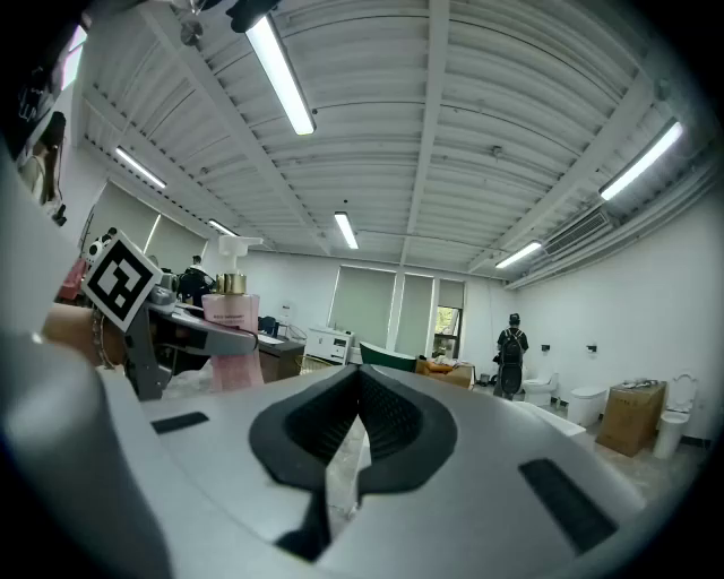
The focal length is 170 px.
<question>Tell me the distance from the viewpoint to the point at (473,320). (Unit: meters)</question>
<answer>3.70 m, roughly.</answer>
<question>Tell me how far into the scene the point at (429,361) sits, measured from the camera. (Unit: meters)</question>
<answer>Depth: 2.98 m.</answer>
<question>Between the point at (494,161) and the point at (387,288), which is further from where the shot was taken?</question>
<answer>The point at (387,288).</answer>
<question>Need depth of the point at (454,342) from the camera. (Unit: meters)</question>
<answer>About 3.90 m from the camera.</answer>
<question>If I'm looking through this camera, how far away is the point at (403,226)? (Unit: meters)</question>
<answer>The camera is 2.87 m from the point at (403,226).</answer>
